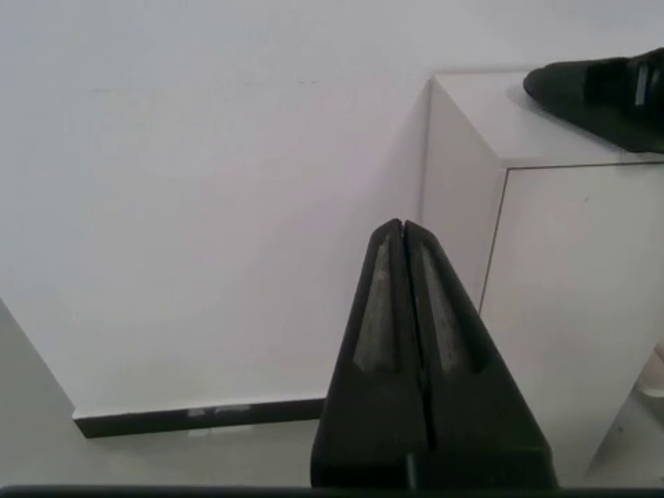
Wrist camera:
Q: whether the spot at x=327, y=222 is farther from the viewer than the spot at x=563, y=383
Yes or no?
A: yes
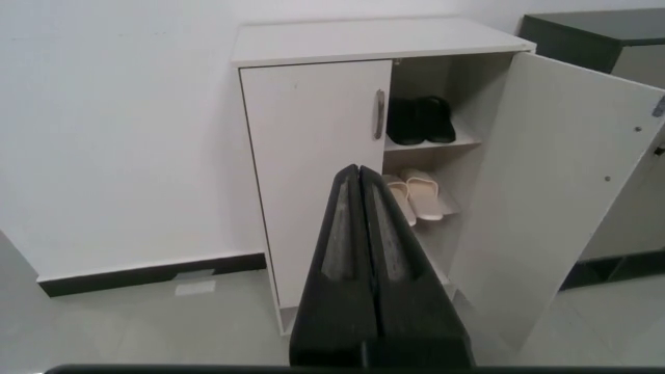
Q: whether the spot at x=160, y=245 is farther from the viewer than the spot at x=489, y=264
Yes or no?
A: yes
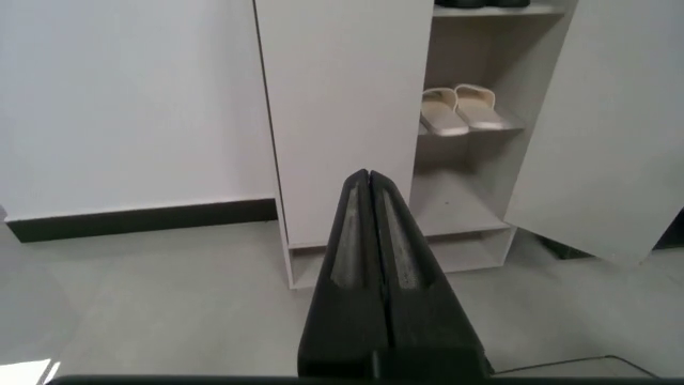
Q: whether the spot at x=11, y=241 is farther from the viewer than the spot at x=377, y=83
Yes or no?
A: yes
